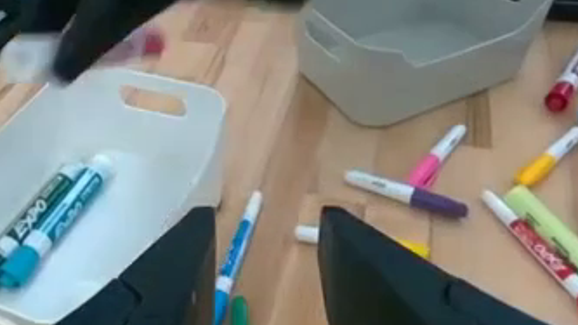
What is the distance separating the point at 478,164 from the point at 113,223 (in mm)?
281

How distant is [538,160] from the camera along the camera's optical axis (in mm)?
442

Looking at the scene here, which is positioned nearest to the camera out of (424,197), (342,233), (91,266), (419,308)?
(419,308)

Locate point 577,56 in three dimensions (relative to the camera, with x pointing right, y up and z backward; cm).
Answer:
(25.7, 9.6, -53.6)

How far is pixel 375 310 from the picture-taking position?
0.08 meters

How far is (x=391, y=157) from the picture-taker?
0.46 metres

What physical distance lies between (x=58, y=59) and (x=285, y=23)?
0.41 m

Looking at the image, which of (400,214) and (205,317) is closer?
(205,317)

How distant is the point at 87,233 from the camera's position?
39.5cm

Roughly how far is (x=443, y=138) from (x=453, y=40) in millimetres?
165

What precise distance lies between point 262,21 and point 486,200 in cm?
32.0

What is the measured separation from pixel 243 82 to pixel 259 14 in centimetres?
13.2

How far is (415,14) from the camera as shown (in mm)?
600

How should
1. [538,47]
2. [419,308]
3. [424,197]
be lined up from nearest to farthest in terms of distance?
[419,308] < [424,197] < [538,47]

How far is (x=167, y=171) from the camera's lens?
44.3 cm

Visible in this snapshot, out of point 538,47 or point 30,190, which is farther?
point 538,47

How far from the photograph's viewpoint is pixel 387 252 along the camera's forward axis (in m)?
0.09

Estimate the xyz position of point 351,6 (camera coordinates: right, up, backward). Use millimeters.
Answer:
(60, 155, -560)

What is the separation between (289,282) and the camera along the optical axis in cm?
37.3

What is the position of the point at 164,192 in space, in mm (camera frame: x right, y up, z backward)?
(-97, -23, -428)

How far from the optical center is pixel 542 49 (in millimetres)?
574

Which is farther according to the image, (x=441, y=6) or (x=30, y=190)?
(x=441, y=6)

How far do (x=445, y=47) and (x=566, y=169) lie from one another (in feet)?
0.59
